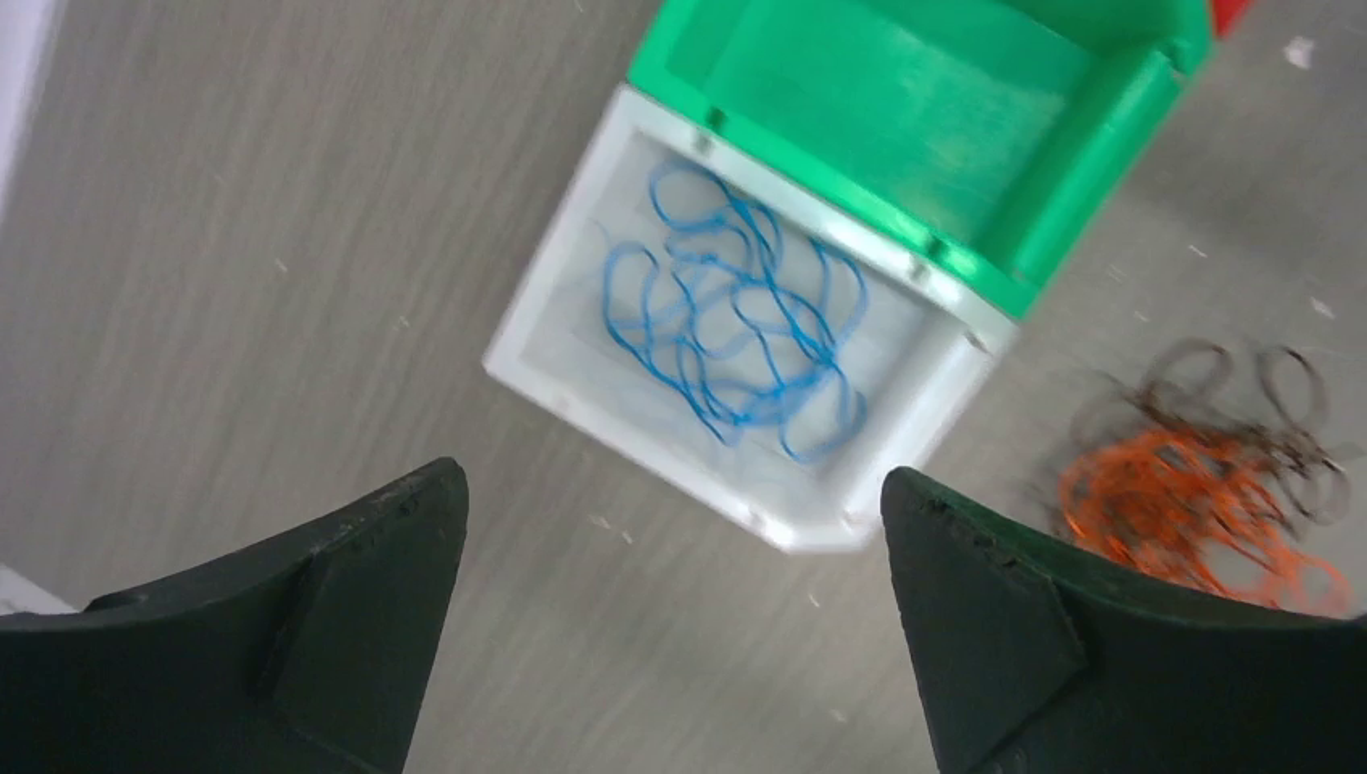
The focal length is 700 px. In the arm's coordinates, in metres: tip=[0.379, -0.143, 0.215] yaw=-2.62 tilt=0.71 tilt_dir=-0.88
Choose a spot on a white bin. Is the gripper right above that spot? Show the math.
White bin: at (932, 337)
Spot straight below the gripper: (733, 359)
Error right in the picture ≈ 0.088 m
Error up in the picture ≈ 0.014 m
Picture right, in the arm's axes = (cos(yaw), sin(yaw)) = (cos(-2.62), sin(-2.62)) = (-0.867, -0.498)
Picture up, in the arm's axes = (-sin(yaw), cos(yaw)) = (0.498, -0.867)
Move = error right × picture right + error up × picture up = 0.088 × (-0.867, -0.498) + 0.014 × (0.498, -0.867) = (-0.069, -0.056) m
New position = tip + move = (0.379, -0.143) + (-0.069, -0.056) = (0.310, -0.199) m
Length of the move = √((-0.069)² + (-0.056)²) = 0.089 m
Lined up (within 0.02 m)? 0.089 ≥ 0.02, so no
